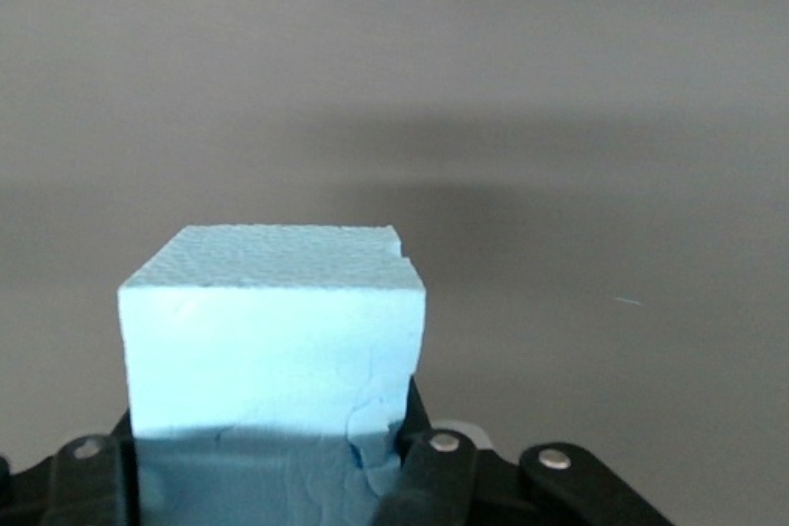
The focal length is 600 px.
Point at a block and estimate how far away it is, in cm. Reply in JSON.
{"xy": [271, 338], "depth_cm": 11.4}
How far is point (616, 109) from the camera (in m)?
0.37
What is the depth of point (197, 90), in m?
0.37
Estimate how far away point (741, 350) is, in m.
0.42
